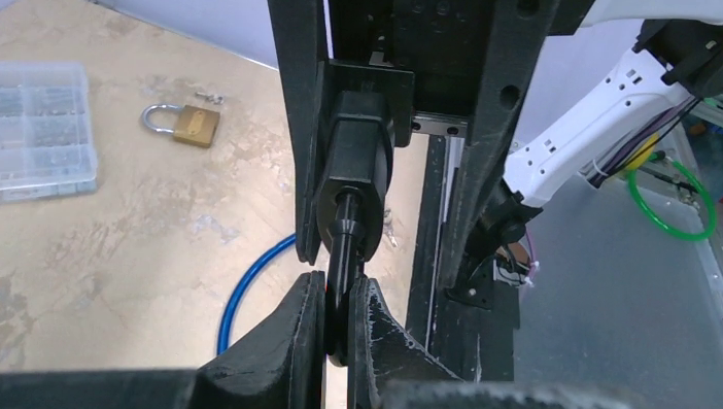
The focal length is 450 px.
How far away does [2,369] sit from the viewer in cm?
41.0

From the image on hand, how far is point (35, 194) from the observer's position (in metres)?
0.496

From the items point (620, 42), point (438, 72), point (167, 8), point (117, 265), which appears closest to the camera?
point (438, 72)

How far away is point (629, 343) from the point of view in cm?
64.3

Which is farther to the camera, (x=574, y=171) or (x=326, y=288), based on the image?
(x=574, y=171)

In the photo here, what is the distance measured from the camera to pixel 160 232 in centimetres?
53.9

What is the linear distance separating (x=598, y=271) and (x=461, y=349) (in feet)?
1.021

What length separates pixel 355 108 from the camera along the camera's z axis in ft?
0.574

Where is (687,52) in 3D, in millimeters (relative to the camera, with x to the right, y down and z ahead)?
(303, -141, 408)

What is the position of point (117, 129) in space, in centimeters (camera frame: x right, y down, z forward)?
(-33.6, -10.3, 61.1)

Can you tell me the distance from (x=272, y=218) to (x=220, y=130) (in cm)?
17.2

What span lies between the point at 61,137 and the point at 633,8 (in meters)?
0.600

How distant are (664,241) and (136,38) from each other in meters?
0.995

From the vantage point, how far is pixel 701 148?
1.349 meters

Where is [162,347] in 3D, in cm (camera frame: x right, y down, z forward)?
(-20.9, 15.0, 46.3)

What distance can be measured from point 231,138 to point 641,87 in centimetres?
52.3

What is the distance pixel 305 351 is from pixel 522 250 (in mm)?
653

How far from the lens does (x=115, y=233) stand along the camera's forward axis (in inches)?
20.58

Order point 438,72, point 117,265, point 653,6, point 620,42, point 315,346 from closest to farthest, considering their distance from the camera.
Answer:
1. point 315,346
2. point 438,72
3. point 653,6
4. point 117,265
5. point 620,42

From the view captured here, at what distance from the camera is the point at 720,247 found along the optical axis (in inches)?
33.50

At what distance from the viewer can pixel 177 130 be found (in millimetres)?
626

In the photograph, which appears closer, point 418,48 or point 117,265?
point 418,48

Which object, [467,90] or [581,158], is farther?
[581,158]
